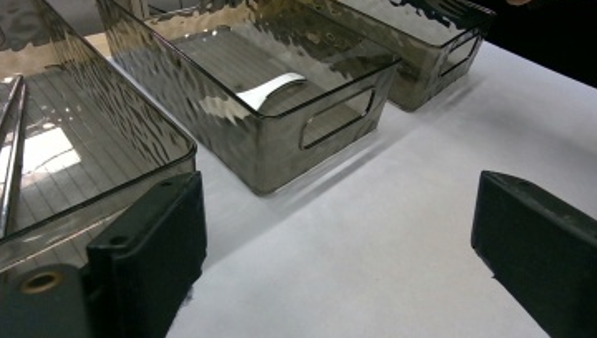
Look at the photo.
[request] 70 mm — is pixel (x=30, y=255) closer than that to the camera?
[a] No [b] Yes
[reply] [a]
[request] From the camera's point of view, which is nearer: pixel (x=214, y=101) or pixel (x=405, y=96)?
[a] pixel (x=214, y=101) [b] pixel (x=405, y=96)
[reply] [a]
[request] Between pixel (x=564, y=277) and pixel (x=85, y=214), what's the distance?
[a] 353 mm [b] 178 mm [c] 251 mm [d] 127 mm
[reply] [b]
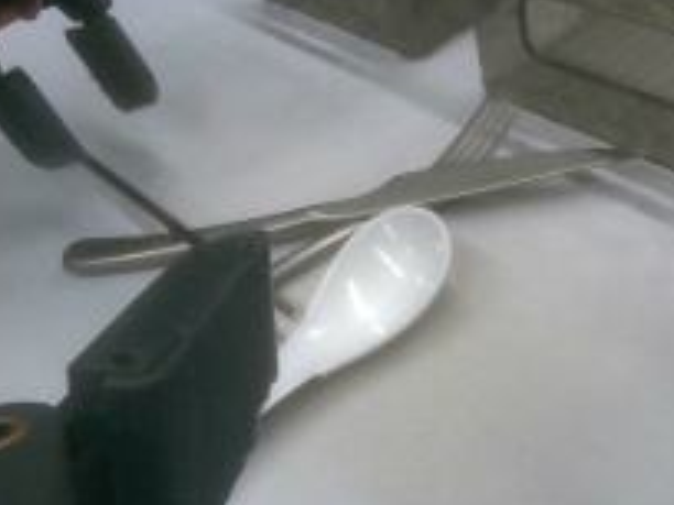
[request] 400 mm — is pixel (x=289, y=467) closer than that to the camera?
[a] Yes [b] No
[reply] [a]
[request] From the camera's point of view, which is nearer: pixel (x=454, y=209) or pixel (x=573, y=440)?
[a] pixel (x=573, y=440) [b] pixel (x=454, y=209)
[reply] [a]
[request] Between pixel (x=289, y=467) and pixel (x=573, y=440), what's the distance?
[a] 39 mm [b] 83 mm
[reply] [b]
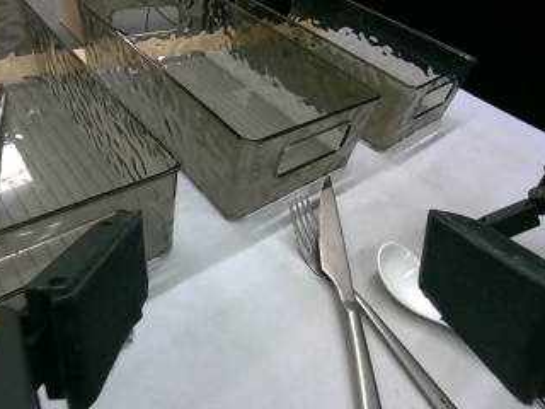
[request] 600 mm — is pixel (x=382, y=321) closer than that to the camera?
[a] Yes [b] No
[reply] [a]
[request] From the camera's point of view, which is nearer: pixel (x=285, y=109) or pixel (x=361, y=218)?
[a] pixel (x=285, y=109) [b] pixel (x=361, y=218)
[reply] [b]
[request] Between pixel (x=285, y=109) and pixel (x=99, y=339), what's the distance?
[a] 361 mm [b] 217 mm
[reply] [a]
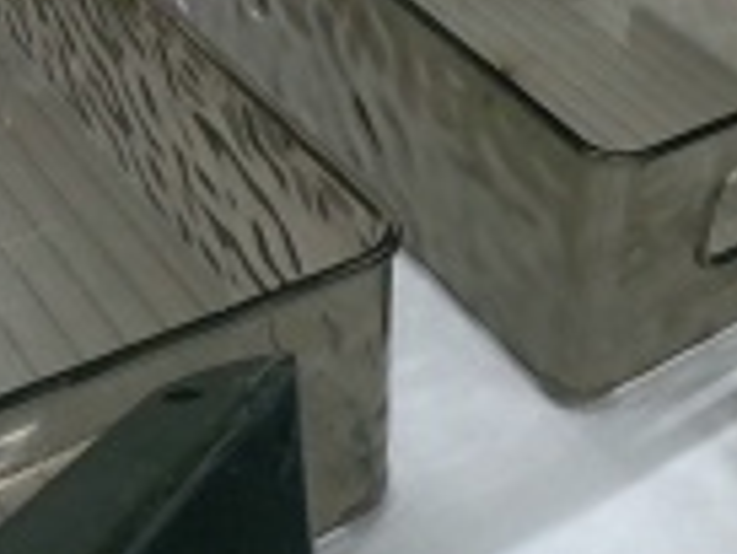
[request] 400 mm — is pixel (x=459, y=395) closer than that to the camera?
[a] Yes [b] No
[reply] [a]
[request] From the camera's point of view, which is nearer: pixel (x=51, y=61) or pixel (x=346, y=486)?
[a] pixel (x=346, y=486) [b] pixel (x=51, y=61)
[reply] [a]
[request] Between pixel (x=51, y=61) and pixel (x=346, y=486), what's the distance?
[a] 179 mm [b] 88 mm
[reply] [a]
